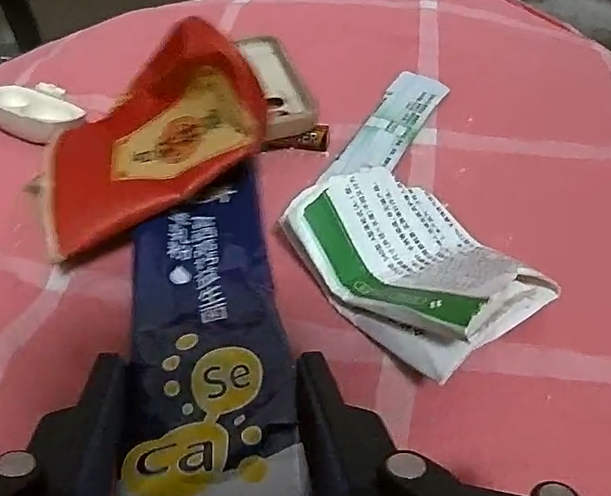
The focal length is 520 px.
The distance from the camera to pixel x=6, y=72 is 9.8 in.
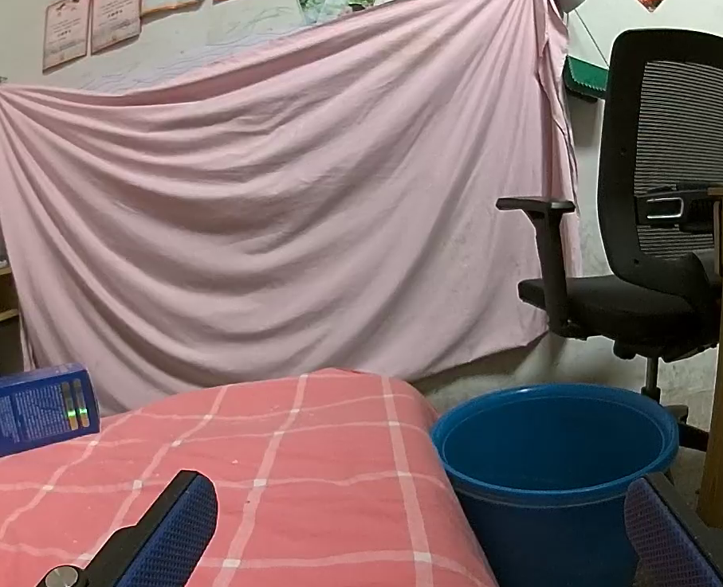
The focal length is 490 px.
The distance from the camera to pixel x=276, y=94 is 48.7 in.
